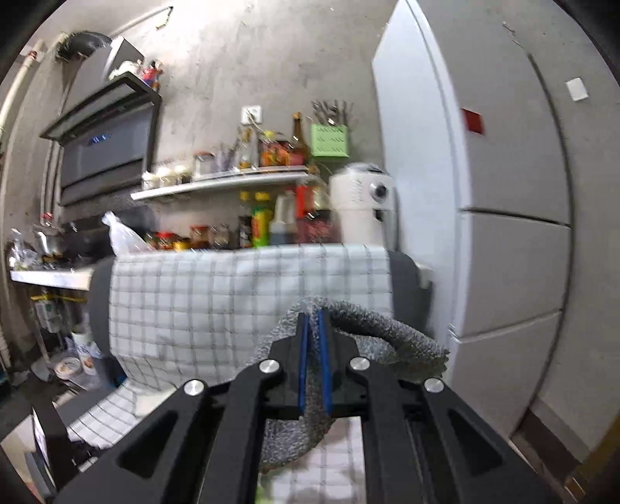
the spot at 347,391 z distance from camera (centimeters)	7
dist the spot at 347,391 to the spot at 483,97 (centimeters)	62
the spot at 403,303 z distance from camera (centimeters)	45
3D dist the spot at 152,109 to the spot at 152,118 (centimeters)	6
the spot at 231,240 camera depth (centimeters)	91
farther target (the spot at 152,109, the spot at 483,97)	spot at 152,109
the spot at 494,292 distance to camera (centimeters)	40
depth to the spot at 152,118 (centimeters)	81
